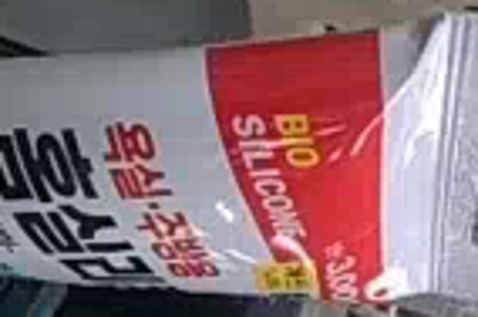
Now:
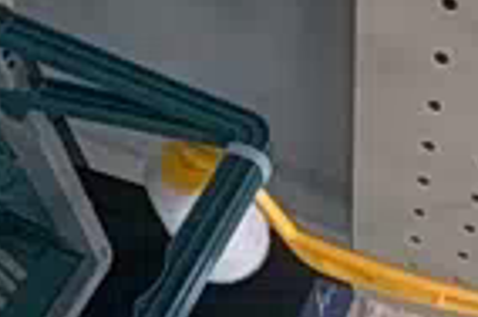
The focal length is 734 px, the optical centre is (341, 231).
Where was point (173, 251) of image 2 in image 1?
moved
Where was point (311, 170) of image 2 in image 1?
hidden
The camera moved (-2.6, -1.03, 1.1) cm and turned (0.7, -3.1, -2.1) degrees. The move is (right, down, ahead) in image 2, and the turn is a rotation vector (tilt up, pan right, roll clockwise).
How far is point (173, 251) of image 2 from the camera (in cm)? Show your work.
Match in image 1: it moved, so can't triangulate
Depth ≈ 22.1 cm
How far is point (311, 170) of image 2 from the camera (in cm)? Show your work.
Match in image 1: hidden, so can't triangulate
Depth ≈ 48.5 cm
